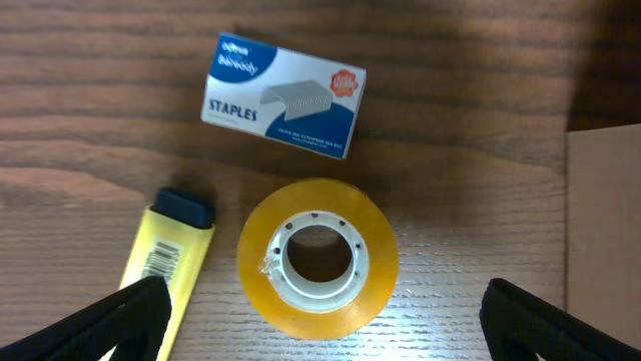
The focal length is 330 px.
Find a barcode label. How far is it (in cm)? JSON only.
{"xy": [163, 257], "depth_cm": 11.6}
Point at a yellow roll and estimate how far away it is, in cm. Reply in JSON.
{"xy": [328, 309], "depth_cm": 11.1}
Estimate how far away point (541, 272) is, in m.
0.126
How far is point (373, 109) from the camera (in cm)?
12.3
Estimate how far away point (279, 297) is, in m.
0.111
